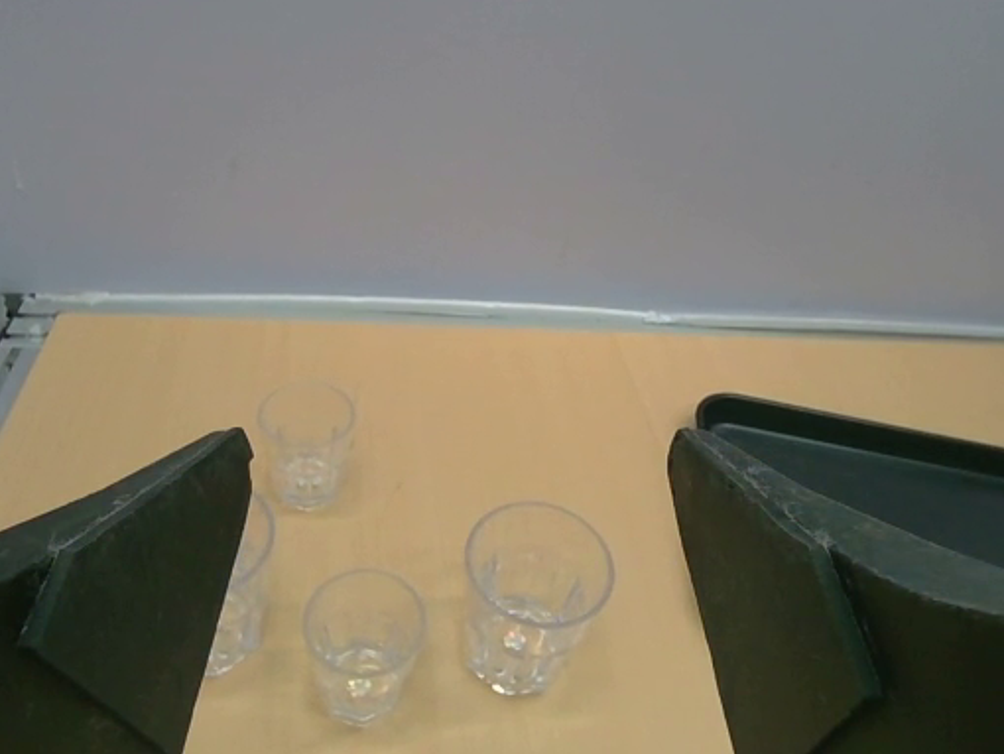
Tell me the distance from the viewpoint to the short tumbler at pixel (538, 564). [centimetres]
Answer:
Roughly 46.9 cm
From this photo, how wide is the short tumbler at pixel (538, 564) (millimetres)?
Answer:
Roughly 76 mm
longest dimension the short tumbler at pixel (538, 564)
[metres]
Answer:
Roughly 0.111 m
